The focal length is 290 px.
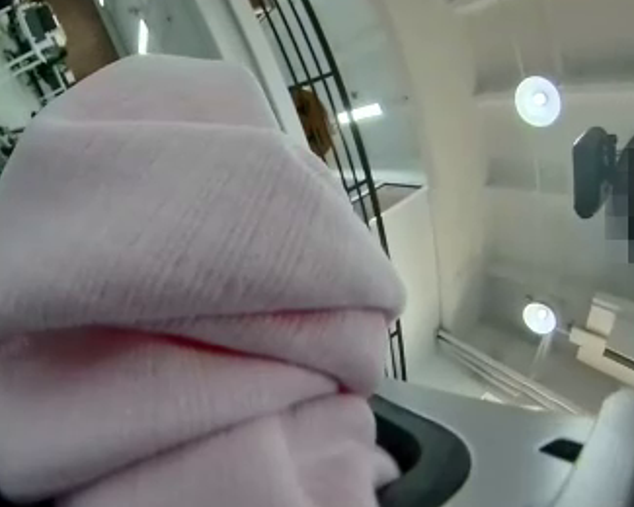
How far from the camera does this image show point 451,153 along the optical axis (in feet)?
15.47

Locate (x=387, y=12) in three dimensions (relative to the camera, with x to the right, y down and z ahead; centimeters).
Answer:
(124.5, -329.5, 357.7)

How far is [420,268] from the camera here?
5175 mm

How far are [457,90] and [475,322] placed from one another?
434.4cm

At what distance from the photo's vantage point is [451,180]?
15.945 ft

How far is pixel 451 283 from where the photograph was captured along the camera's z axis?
5.57 metres

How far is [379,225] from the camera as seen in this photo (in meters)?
4.20

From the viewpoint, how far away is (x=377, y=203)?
4.08 m

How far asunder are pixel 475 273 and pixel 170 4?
6659 mm

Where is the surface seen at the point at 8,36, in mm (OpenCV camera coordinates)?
(-5359, -4167, 2527)

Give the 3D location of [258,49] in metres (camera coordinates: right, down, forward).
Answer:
(-0.437, -1.954, 2.421)

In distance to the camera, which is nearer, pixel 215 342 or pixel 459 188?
pixel 215 342

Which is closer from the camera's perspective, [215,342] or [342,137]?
[215,342]

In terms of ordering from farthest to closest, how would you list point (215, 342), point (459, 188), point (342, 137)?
point (459, 188) → point (342, 137) → point (215, 342)

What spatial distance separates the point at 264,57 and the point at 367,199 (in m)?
2.49

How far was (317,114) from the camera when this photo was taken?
342.8cm

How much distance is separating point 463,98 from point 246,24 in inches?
149.17

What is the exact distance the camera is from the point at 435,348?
605.0cm

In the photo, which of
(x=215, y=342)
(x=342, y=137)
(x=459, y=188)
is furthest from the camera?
(x=459, y=188)

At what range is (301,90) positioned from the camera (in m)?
3.27

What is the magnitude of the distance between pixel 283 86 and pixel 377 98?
3.67m

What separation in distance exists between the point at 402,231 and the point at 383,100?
273.4cm
